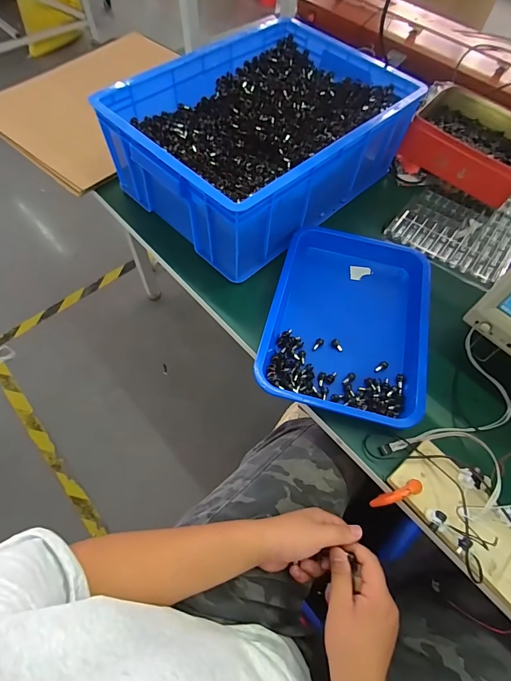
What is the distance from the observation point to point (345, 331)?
0.59m

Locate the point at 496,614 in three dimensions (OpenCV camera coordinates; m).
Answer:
(0.297, 0.338, 0.452)

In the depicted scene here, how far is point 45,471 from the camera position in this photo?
1.17 meters

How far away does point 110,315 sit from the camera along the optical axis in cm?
144.9

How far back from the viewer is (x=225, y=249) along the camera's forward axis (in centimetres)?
57.7

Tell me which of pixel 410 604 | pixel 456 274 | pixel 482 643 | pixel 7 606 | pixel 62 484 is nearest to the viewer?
pixel 7 606

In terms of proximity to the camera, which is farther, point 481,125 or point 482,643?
point 481,125

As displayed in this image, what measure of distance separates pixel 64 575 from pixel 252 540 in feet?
0.67

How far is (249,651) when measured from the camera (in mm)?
380

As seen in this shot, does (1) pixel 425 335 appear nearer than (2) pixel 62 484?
Yes

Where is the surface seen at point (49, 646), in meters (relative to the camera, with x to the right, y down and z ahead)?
(-0.131, 0.194, 0.233)

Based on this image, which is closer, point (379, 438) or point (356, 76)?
point (379, 438)

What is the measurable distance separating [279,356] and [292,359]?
0.02 m

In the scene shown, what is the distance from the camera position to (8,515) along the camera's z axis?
109.9 centimetres

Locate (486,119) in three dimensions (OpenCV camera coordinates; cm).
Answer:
(51.6, -49.4, 82.1)

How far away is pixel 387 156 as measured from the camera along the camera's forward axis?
2.425 feet

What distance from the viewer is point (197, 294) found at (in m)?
0.62

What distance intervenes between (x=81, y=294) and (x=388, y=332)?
1289 millimetres

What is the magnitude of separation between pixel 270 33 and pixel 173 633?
986 millimetres

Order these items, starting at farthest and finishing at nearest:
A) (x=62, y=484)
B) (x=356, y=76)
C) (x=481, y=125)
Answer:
(x=62, y=484) → (x=481, y=125) → (x=356, y=76)

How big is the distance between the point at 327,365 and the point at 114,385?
99.1 cm

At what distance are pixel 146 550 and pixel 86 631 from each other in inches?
5.61

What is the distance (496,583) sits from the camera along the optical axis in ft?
1.35
